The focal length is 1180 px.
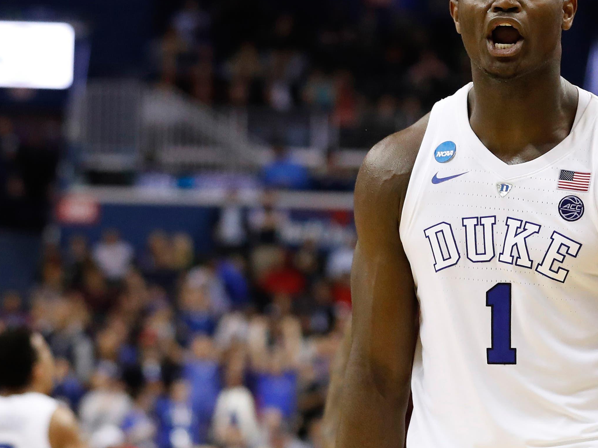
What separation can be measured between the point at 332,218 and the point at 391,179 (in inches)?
560

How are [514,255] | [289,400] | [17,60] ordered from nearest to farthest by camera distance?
[514,255] → [289,400] → [17,60]

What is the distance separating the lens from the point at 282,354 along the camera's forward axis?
12787 millimetres

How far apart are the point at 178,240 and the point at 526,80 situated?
1352 centimetres

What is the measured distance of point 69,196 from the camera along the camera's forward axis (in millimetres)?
17321

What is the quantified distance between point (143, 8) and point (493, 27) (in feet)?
64.3

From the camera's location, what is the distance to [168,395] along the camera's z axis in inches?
494

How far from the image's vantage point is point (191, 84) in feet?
66.2

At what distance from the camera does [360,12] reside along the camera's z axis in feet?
71.1

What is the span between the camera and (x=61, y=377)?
12602 millimetres

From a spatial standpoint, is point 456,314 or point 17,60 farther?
point 17,60

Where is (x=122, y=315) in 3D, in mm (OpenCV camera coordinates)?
(-2114, 1094, 14217)

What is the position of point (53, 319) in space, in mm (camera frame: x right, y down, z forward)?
(-2849, 1112, 13741)

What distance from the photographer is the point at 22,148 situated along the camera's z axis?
21458mm

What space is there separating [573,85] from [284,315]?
36.0ft

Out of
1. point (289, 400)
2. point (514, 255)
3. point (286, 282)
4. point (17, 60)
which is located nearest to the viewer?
point (514, 255)

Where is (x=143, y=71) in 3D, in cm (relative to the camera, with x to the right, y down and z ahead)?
(-287, -282, 2176)

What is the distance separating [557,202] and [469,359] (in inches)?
17.4

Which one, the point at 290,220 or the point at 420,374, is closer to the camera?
the point at 420,374

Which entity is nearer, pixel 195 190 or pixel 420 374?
pixel 420 374

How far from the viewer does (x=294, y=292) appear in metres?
15.3

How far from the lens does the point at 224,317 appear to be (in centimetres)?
1403

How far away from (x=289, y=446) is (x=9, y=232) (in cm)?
1122
